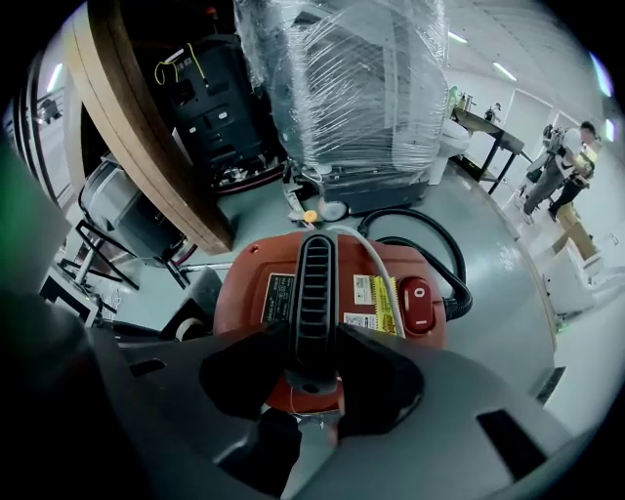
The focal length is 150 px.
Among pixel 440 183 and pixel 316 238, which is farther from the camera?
pixel 440 183

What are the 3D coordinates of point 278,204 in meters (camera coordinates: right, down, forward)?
(-0.200, -0.290, 0.863)

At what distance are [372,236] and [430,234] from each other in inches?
12.41

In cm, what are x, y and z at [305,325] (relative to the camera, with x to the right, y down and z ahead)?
(-0.4, 4.9, 9.3)

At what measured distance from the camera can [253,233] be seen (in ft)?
2.517

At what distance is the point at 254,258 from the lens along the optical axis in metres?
0.147

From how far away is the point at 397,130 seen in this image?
0.374m

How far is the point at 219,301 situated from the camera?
0.451ft

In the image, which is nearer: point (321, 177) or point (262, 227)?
point (321, 177)

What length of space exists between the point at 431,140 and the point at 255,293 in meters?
0.763

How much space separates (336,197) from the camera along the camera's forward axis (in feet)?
1.995

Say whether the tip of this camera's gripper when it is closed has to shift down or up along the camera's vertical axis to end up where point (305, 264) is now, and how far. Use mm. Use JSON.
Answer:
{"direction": "up", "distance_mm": 44}

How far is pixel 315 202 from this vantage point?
80.0 cm

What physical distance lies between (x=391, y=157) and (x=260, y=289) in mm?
615

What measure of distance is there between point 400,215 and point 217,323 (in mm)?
860

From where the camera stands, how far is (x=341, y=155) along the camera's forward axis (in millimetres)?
452

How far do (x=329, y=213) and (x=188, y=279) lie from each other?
833 mm

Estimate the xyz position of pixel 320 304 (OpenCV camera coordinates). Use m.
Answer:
(0.006, 0.036, 0.099)

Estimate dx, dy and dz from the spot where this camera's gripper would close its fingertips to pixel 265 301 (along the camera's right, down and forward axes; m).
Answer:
(-0.035, -0.009, 0.020)

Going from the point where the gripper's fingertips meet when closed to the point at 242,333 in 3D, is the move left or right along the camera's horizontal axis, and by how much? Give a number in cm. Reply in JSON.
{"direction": "left", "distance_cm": 2.7}

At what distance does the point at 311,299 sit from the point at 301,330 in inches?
0.87

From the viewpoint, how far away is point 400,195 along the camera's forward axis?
2.074 feet

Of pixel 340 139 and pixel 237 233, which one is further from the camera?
pixel 237 233

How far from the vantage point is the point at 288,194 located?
0.754 meters

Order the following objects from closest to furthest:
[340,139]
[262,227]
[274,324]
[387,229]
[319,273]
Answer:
1. [274,324]
2. [319,273]
3. [340,139]
4. [387,229]
5. [262,227]

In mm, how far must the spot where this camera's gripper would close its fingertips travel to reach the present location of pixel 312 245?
60

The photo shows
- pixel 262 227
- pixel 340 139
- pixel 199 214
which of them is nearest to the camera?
pixel 340 139
